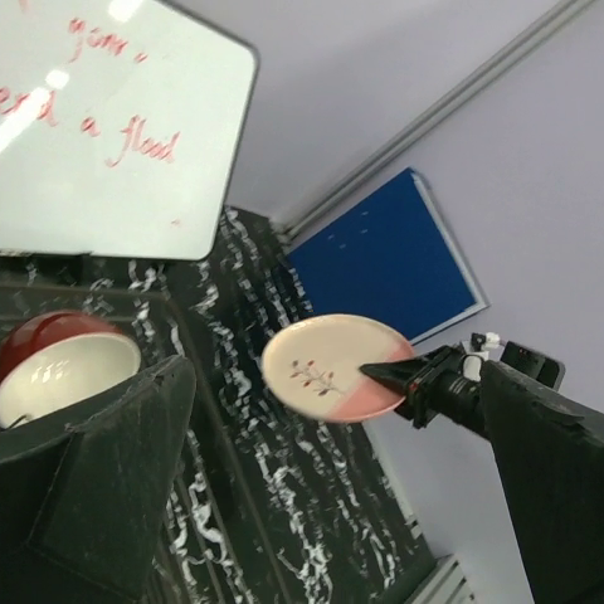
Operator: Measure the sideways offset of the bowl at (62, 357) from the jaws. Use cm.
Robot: 22.3 cm to the left
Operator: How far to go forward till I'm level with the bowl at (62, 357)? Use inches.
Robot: 5.3 in
